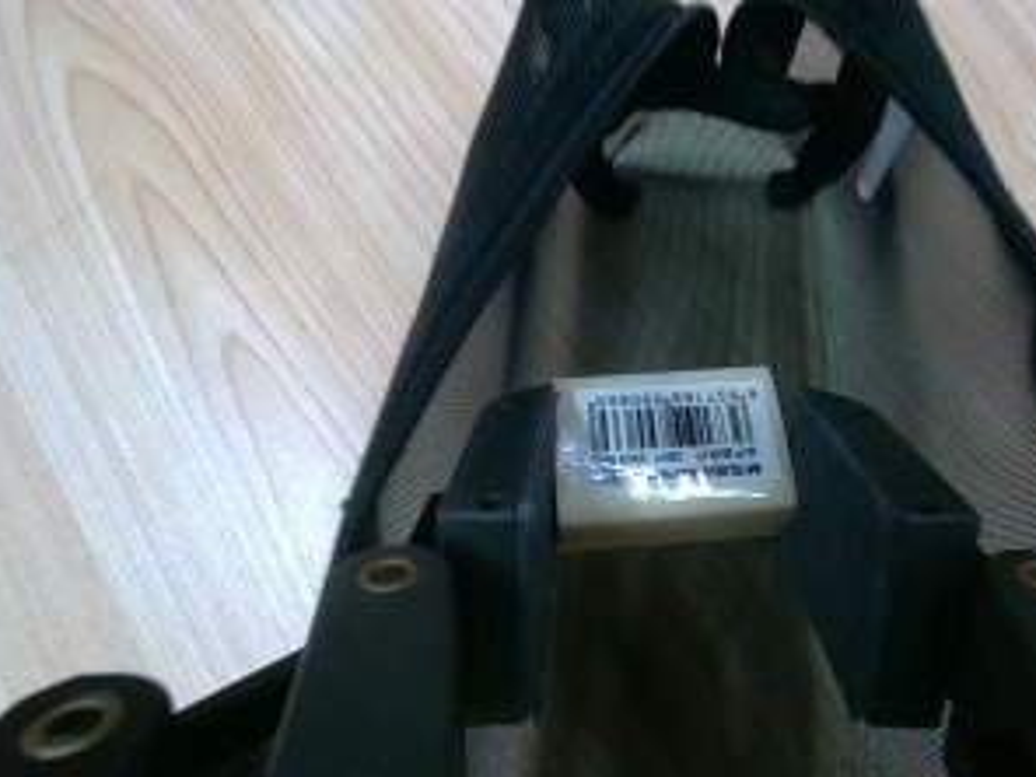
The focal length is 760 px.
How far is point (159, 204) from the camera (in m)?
0.181
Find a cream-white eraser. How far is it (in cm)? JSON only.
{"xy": [673, 446], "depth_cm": 9.1}
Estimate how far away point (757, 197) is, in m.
0.176
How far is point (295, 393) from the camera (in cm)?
16.8
